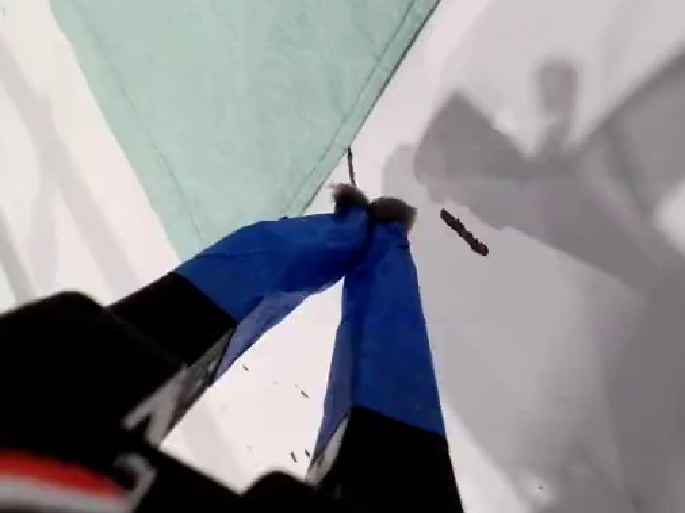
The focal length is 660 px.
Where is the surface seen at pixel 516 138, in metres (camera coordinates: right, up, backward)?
(0.034, 0.023, -0.131)

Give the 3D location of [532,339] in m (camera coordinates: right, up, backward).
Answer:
(0.040, -0.018, -0.140)

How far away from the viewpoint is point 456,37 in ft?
0.446

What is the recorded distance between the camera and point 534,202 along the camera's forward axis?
131 millimetres

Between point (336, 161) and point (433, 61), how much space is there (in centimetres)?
3.8

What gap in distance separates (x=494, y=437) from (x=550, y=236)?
5.2cm

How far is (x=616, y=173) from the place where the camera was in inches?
4.66

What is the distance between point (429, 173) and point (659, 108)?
0.051m

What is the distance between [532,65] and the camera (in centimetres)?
12.5

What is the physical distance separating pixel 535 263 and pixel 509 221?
0.033 feet

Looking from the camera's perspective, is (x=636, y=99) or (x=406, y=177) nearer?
(x=636, y=99)

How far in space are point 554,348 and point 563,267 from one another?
18 millimetres

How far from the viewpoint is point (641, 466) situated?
5.06 inches

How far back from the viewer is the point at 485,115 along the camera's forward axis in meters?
0.135

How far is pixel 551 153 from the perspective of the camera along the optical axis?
12.6 centimetres

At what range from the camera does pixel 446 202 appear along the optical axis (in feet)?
0.485

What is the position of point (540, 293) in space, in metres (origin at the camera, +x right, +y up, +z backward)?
(0.041, -0.008, -0.136)

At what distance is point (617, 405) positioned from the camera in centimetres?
12.9
